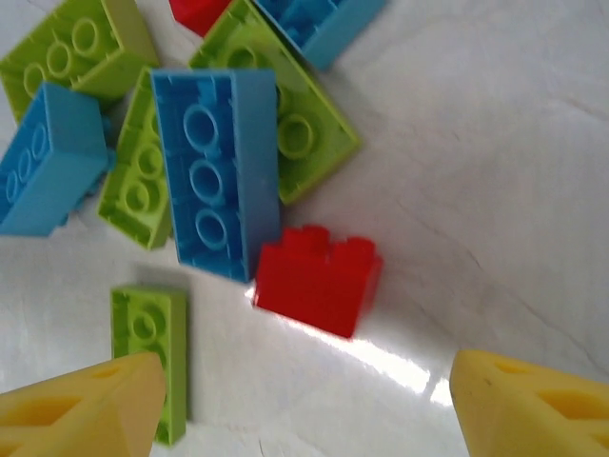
### What is the remaining forward travel for the fingers to reach the small red brick? (Unit: mm) Number only.
21

### Is the small red brick left or right of the gripper, and by how much? (Unit: mm)
right 4

### For the small red brick, give the up-or-down offset from the gripper's boresight in the wrist image. (Unit: mm)
up 14

